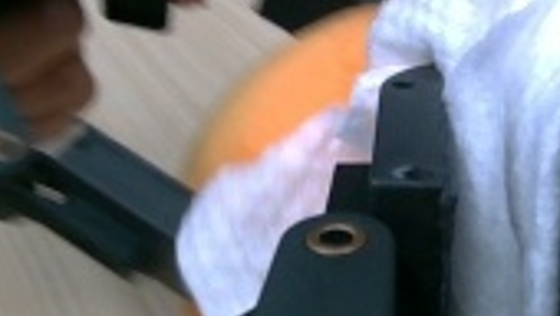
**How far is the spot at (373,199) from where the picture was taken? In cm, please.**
7.3 centimetres

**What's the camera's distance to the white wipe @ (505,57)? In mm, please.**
84 millimetres

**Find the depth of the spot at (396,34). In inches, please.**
4.2 inches

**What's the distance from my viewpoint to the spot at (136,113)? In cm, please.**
36.0 centimetres

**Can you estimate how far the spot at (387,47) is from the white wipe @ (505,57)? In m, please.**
0.027 metres

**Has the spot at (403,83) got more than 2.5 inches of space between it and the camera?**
Yes

